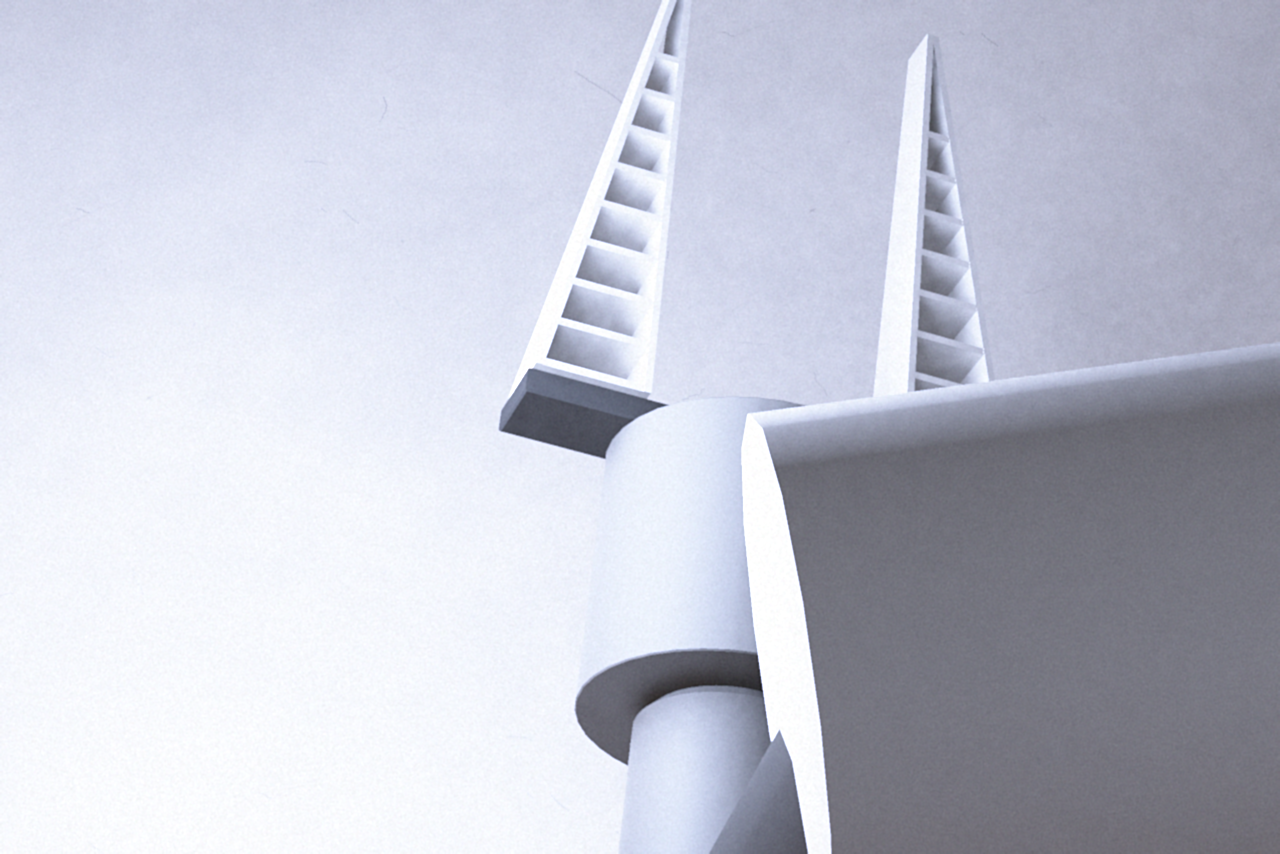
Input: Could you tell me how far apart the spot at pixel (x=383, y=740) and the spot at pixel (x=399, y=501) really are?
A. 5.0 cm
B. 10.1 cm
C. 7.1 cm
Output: C.
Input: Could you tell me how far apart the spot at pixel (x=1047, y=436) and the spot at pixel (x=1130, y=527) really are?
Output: 2.3 cm.
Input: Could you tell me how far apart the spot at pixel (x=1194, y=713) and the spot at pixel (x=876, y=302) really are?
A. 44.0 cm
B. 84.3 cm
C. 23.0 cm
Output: A.
